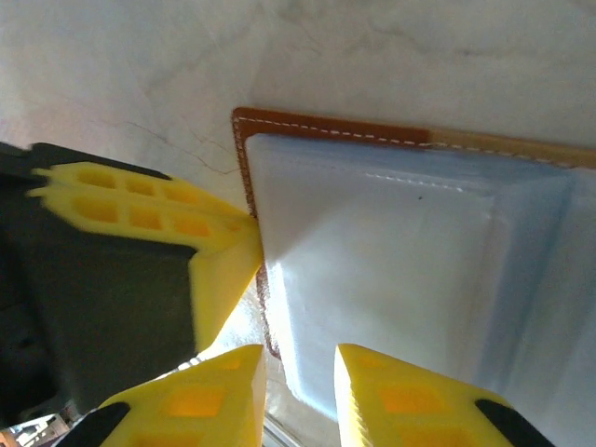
Relative to my fingertips, how far to the side is the pockets at (391, 270)? (in cm) Leave out the unit. Positive means right. +2.0
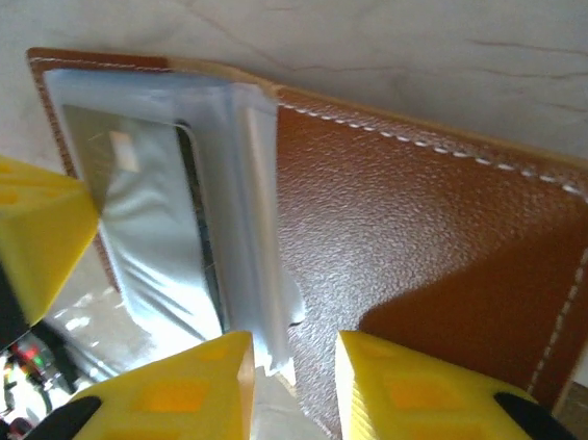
Relative to my fingertips, how far to the side is the credit card at (131, 186)? (in cm) Leave out the unit. Positive means right. -4.7
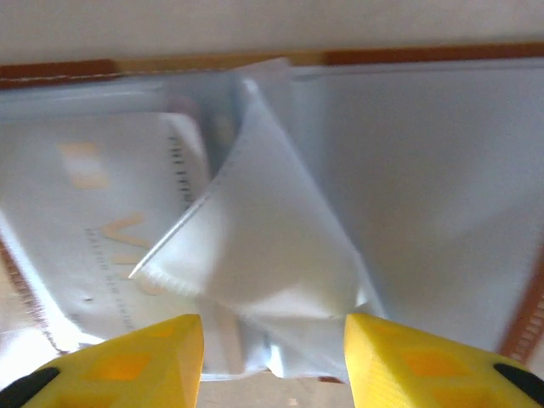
Relative to my fingertips, how far to the side is the raised pocket leaf at (255, 229)? (in cm) Leave out the unit. Count right as positive. -0.5
